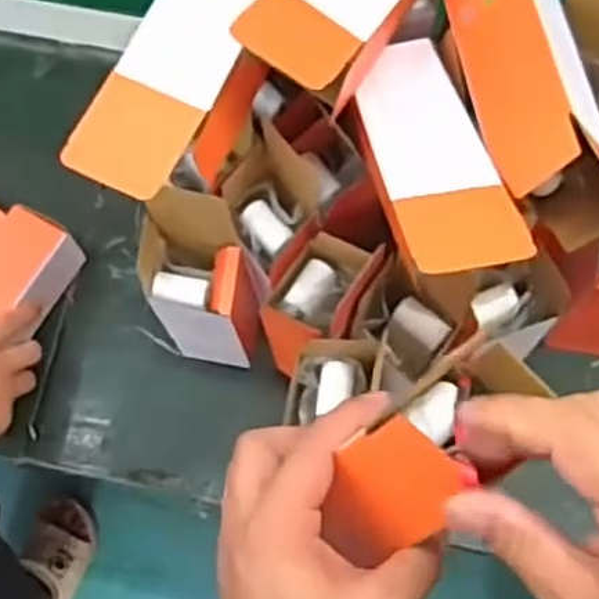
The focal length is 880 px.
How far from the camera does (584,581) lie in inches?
12.17

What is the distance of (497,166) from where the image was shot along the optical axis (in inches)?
19.82

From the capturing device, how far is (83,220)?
32.95 inches

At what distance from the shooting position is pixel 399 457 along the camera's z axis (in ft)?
1.292

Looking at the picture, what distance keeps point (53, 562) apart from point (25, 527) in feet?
0.242

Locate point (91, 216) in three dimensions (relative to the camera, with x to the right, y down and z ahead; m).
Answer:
(-0.196, -0.078, 0.837)

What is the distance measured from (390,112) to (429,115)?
0.024 metres

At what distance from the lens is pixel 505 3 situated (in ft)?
1.821

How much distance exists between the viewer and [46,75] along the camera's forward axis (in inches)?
33.89

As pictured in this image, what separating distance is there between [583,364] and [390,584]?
17.36 inches

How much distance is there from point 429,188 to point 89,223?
1.430ft

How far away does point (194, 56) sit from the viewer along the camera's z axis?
1.726ft

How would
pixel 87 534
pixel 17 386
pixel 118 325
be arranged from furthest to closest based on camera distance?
pixel 87 534, pixel 118 325, pixel 17 386

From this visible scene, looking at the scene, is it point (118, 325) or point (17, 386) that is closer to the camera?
point (17, 386)

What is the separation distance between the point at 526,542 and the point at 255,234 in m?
0.364

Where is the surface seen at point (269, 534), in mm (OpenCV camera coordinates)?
(-13, 103, 380)

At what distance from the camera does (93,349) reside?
0.792m

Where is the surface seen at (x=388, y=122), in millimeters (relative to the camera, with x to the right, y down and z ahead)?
(55, -109, 547)

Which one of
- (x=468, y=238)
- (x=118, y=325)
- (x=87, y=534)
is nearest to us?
(x=468, y=238)

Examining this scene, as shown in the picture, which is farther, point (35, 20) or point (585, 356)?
point (35, 20)

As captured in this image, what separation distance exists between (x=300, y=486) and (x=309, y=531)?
2.0 centimetres

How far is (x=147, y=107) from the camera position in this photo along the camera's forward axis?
1.710 feet

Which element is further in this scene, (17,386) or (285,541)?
(17,386)
